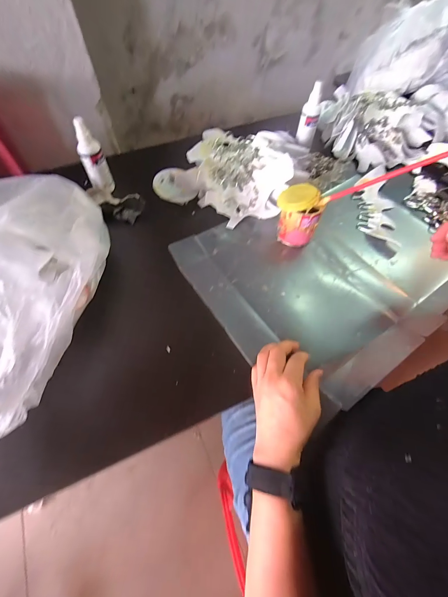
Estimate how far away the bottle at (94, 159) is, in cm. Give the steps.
Endpoints: (76, 116), (109, 193)
Actual size ≈ 15.2 cm
Apparent size = sqrt((109 - 76)^2 + (193 - 116)^2) = 84 px
Focal length ≈ 270 px
Depth = focal length * actual size / apparent size = 270 * 15.2 / 84 = 48.9 cm
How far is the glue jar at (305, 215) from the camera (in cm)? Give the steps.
Endpoints: (301, 183), (301, 247)
Actual size ≈ 10.9 cm
Apparent size = 247 - 183 = 64 px
Depth = focal length * actual size / apparent size = 270 * 10.9 / 64 = 46.0 cm
